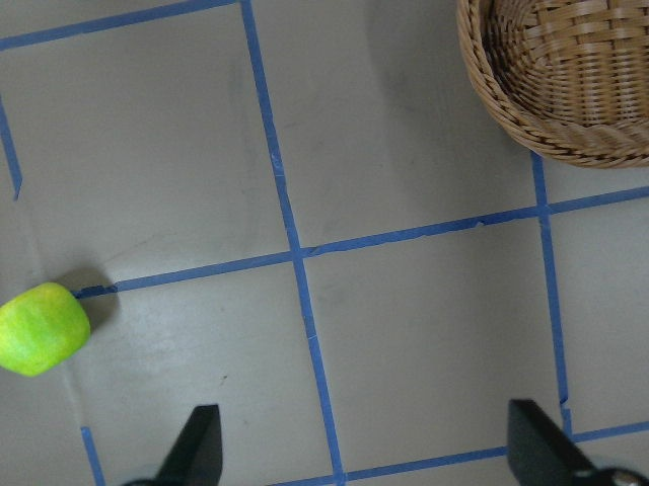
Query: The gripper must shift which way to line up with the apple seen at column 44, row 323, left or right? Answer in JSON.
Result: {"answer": "left"}
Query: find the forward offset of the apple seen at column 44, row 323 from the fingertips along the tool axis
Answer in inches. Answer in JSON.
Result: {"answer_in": 9.3}
